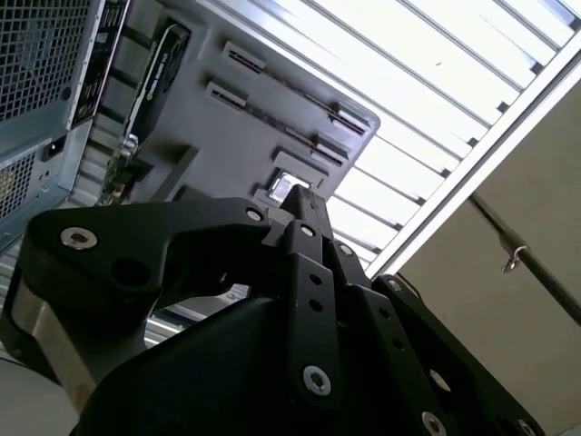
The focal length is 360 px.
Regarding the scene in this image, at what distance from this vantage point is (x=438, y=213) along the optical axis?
402 millimetres

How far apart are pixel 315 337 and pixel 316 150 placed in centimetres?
29.3

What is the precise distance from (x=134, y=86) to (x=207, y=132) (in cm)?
7.8

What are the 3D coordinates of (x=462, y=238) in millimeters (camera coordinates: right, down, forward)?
(655, 80, 1355)

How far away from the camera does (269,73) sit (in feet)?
1.051

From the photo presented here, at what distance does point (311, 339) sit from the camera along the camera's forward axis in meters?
0.072

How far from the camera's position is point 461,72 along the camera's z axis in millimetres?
326

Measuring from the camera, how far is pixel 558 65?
0.321 metres

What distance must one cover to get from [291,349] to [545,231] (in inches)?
53.29

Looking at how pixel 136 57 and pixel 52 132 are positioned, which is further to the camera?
pixel 136 57

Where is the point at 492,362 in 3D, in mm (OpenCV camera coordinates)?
(1003, 720, 1759)

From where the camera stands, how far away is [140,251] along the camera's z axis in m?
0.075

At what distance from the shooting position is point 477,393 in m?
0.080

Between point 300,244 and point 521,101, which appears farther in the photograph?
point 521,101

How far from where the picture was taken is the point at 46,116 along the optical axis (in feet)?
0.847

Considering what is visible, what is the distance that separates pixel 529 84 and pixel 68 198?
1.555 feet

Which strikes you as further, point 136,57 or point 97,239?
point 136,57

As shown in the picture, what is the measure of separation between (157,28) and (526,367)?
2.173 meters

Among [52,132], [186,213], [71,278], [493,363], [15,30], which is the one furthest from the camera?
[493,363]

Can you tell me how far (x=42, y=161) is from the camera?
0.319m

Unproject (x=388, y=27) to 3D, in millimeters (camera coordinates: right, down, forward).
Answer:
(85, -164, 308)

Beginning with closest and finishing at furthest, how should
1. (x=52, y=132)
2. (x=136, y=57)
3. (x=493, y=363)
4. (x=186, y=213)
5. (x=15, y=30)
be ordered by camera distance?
(x=186, y=213), (x=15, y=30), (x=52, y=132), (x=136, y=57), (x=493, y=363)

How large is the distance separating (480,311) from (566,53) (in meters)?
1.493
